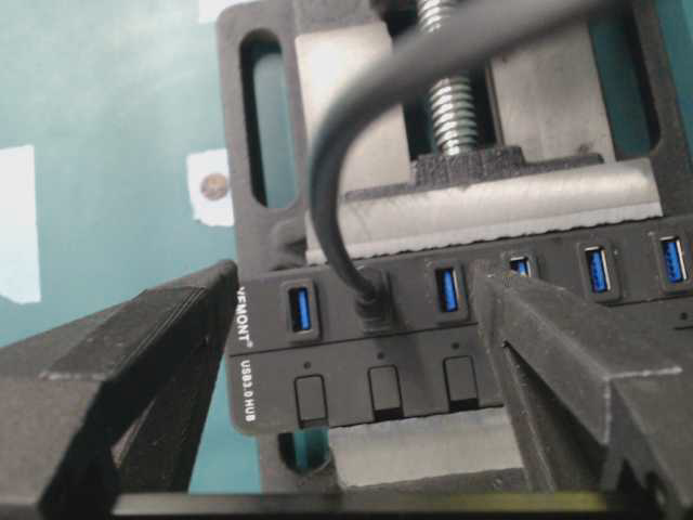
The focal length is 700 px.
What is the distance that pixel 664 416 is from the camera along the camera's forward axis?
80mm

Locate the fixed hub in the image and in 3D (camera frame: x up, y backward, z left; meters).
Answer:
[357, 363], at (-0.026, -0.196, -0.004)

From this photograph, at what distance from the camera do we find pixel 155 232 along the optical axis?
0.268 m

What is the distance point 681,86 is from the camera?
259 millimetres

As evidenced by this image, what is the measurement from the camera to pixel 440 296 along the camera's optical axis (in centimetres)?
19.7

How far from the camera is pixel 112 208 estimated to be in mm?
271

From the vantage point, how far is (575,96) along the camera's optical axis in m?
0.232

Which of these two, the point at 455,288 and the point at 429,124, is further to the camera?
the point at 429,124

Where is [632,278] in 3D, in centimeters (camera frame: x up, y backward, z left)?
(-0.3, -19.4, -8.0)

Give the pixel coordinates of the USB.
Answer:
(374, 304)

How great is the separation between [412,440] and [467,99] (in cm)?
10.6

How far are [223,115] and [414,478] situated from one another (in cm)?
15.1

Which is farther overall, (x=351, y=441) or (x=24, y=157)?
(x=24, y=157)

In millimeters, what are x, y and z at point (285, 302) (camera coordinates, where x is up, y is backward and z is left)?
(-9, -199, 16)

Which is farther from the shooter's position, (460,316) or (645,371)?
(460,316)

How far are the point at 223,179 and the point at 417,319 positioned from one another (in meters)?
0.109

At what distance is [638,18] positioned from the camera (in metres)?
0.255

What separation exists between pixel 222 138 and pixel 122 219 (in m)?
0.049

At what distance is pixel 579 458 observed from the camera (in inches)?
4.69
